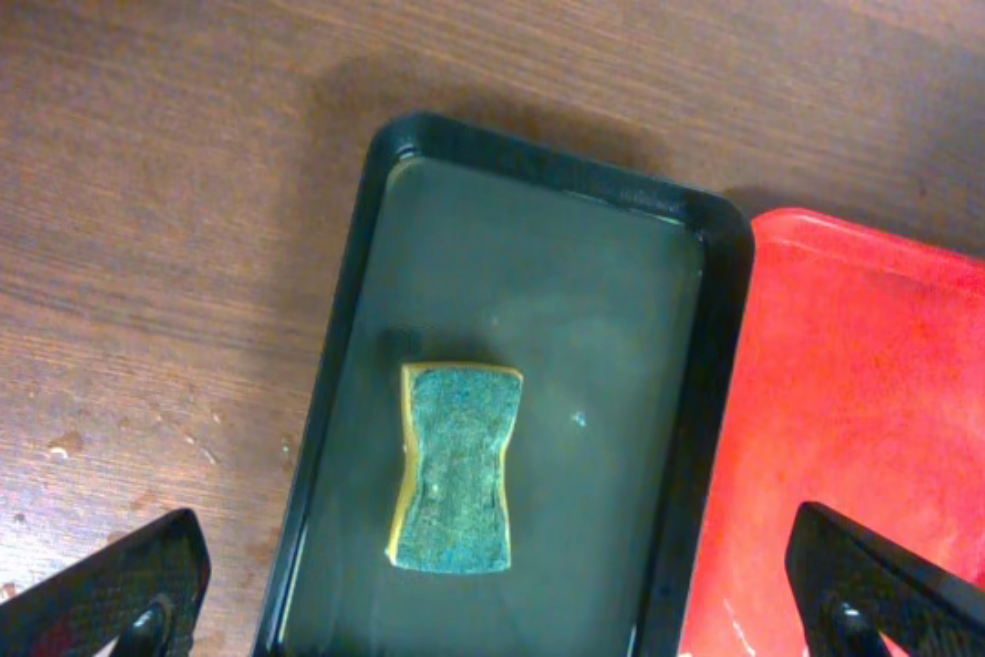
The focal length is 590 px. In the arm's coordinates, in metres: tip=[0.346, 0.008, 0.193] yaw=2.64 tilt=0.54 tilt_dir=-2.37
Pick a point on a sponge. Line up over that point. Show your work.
Sponge: pixel (460, 395)
Where the gripper would land: (431, 427)
Offset right in the picture ~ 0.012 m
Offset up in the picture ~ 0.015 m
Picture right, in the arm's axes = (cos(yaw), sin(yaw)) = (cos(2.64), sin(2.64)) = (-0.877, 0.481)
Picture up, in the arm's axes = (-sin(yaw), cos(yaw)) = (-0.481, -0.877)
Move = offset right * picture right + offset up * picture up = 0.012 * (-0.877, 0.481) + 0.015 * (-0.481, -0.877) = (-0.018, -0.007) m
Target = tip + move = (0.346, 0.008) + (-0.018, -0.007) = (0.328, 0.001) m
Length of the move = sqrt((-0.018)**2 + (-0.007)**2) = 0.019 m
Lined up before moving (within 0.02 m)? 0.019 < 0.02, so yes
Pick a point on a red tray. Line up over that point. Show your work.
Red tray: pixel (898, 338)
Where the gripper would land: (431, 427)
Offset right in the picture ~ 0.274 m
Offset up in the picture ~ 0.045 m
Picture right, in the arm's axes = (cos(yaw), sin(yaw)) = (cos(2.64), sin(2.64)) = (-0.877, 0.481)
Picture up, in the arm's axes = (-sin(yaw), cos(yaw)) = (-0.481, -0.877)
Move = offset right * picture right + offset up * picture up = 0.274 * (-0.877, 0.481) + 0.045 * (-0.481, -0.877) = (-0.262, 0.092) m
Target = tip + move = (0.346, 0.008) + (-0.262, 0.092) = (0.084, 0.100) m
Length of the move = sqrt((-0.262)**2 + 0.092**2) = 0.278 m
Lined up before moving (within 0.02 m)? 0.278 >= 0.02, so no
